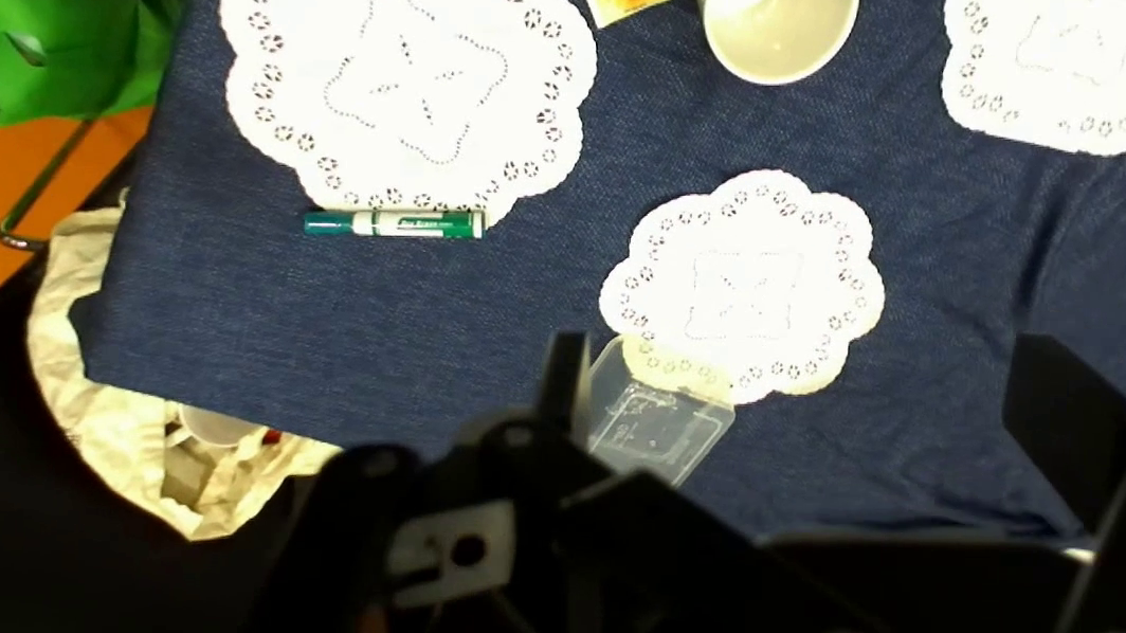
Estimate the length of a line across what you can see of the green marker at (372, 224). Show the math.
True span ≈ 13.2 cm
Opposite edges: (304, 224), (485, 224)
Span in pixels = 485 - 304 = 181 px
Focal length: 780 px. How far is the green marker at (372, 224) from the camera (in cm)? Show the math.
Depth = focal length × true span / span in pixels = 780 × 13.2 / 181 = 56.9 cm
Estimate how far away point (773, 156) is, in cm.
63.0
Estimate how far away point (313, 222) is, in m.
0.578
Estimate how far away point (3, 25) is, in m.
0.914
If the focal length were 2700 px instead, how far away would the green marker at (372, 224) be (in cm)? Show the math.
Depth = focal length × true span / span in pixels = 2700 × 13.2 / 181 = 196.9 cm
